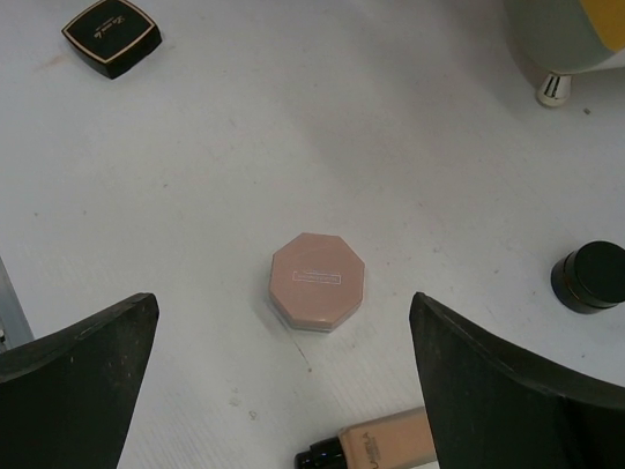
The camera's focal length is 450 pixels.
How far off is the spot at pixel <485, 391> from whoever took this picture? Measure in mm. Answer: 92 mm.
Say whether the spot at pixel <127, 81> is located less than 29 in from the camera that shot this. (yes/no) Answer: Yes.
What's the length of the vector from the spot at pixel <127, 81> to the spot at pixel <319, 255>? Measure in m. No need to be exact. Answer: 0.24 m.
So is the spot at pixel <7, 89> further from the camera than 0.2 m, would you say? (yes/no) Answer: Yes.
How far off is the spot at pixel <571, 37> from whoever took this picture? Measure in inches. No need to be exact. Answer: 14 in.
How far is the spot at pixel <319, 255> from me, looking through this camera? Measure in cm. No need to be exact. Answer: 31 cm.
